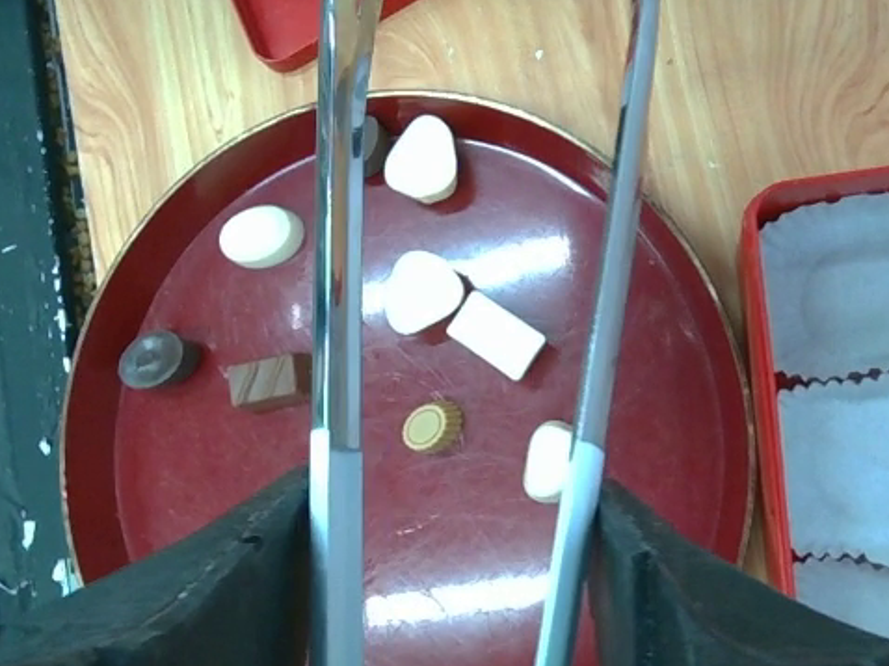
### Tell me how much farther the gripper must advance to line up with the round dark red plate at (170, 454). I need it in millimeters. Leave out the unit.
136

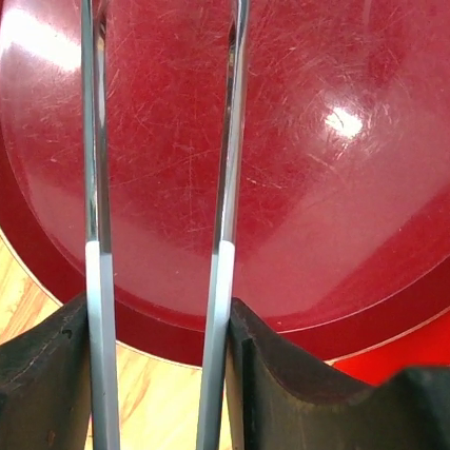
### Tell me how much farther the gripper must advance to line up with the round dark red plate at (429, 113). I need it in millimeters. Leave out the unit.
118

